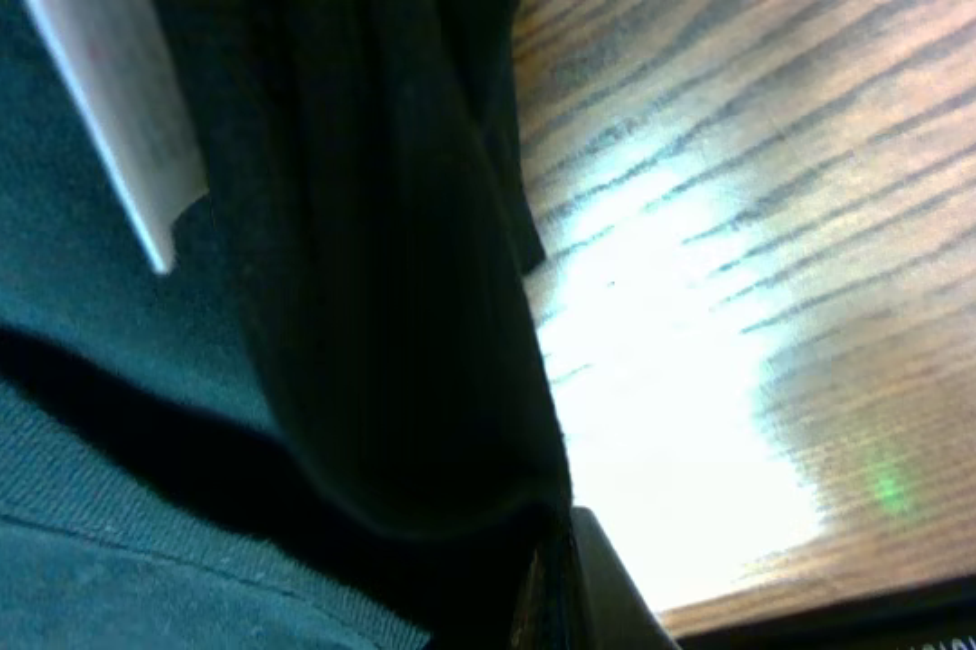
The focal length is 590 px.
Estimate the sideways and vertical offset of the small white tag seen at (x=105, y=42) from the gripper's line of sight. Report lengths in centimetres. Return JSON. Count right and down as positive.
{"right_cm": -8.1, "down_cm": -7.4}
